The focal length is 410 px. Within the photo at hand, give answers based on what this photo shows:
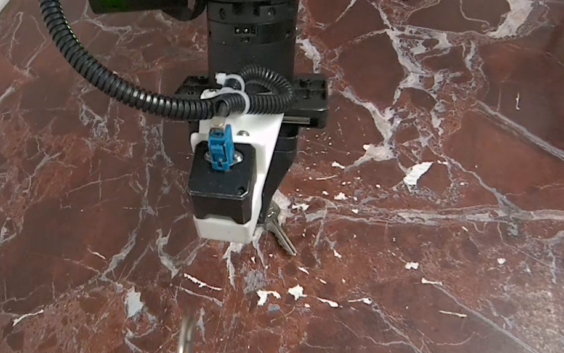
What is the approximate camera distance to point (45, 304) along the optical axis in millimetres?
307

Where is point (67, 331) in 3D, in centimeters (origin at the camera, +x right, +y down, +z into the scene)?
(-16.7, 11.4, 29.7)

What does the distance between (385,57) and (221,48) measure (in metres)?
0.221

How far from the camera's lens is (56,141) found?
392 mm

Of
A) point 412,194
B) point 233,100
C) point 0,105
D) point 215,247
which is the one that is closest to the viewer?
point 233,100

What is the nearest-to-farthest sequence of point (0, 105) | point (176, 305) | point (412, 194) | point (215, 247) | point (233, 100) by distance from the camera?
point (233, 100) < point (176, 305) < point (215, 247) < point (412, 194) < point (0, 105)

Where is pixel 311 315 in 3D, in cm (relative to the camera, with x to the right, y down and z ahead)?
(1.7, 9.1, 30.8)

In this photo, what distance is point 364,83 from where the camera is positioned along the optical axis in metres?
0.416

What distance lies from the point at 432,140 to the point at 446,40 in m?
0.114

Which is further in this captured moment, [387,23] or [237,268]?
[387,23]

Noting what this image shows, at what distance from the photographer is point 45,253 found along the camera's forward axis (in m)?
0.329

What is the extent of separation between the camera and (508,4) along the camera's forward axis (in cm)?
46.1

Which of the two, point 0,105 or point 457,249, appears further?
point 0,105

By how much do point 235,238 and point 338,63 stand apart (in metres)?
0.256

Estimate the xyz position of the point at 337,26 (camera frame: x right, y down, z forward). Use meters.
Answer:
(0.053, -0.147, 0.459)

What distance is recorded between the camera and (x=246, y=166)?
215 millimetres

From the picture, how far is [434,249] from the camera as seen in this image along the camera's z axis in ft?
1.095

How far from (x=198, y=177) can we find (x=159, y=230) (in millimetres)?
150

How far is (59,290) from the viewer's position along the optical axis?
31.3cm

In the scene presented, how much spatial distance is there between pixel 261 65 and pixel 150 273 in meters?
0.176

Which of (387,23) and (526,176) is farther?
(387,23)

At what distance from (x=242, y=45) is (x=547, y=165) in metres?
0.251

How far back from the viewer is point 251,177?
21.4 centimetres
